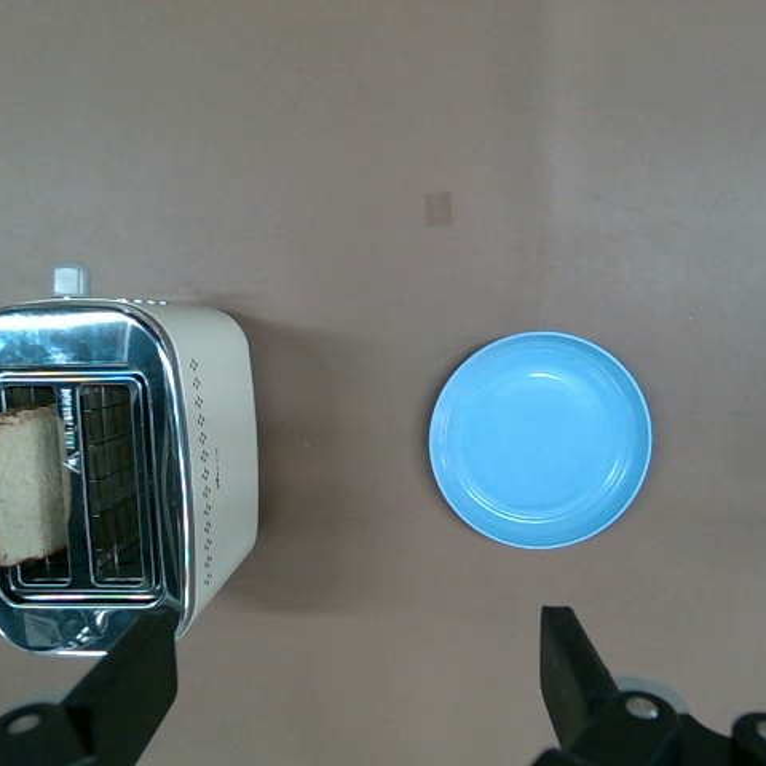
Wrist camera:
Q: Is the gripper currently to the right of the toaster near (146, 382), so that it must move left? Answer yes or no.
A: yes
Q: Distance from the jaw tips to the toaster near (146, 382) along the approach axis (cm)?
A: The toaster near (146, 382): 24.5 cm.
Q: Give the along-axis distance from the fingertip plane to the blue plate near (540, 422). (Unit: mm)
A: About 405 mm.
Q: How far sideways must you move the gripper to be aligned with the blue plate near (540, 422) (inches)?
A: Should be 5.4 in to the right.
